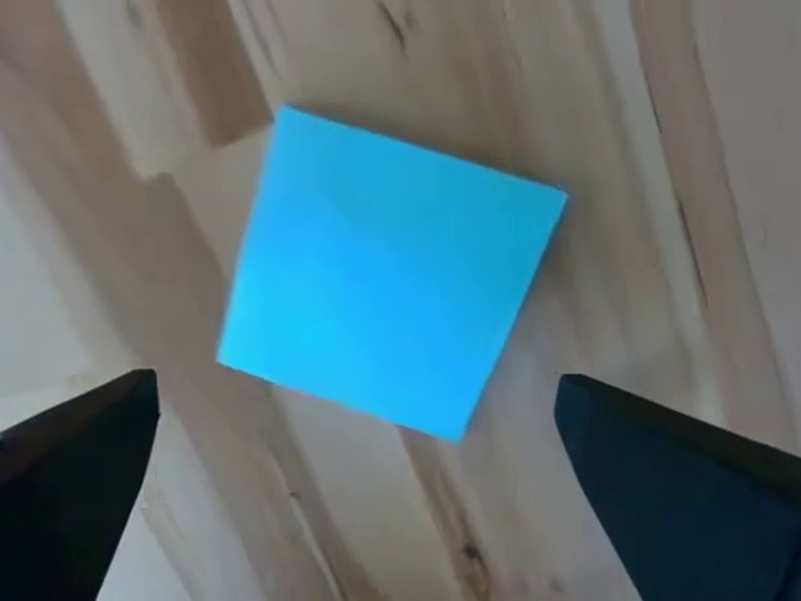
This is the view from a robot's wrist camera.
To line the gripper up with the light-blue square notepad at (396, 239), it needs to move one centimetre right.
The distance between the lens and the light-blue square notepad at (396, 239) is fifteen centimetres.
